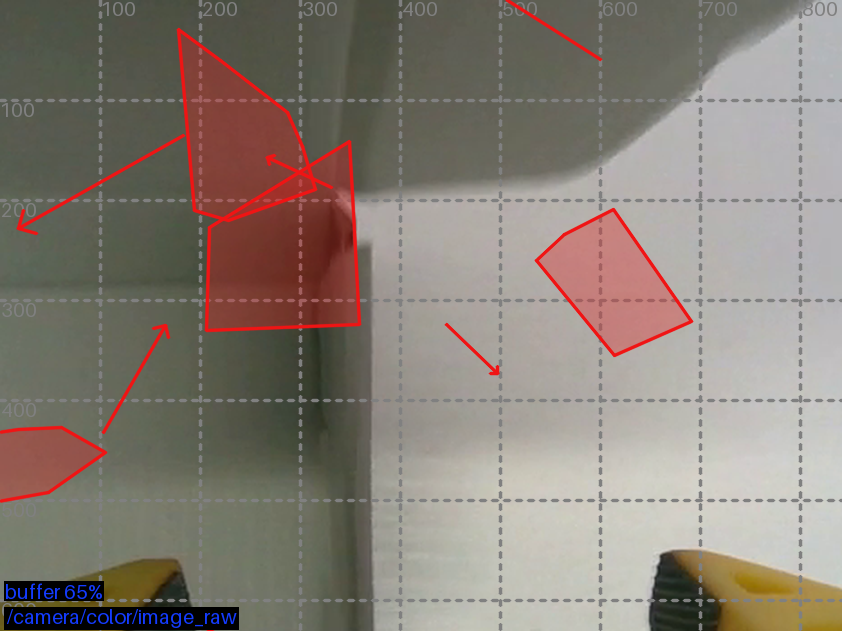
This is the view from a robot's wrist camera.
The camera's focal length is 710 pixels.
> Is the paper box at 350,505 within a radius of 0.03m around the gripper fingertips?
No
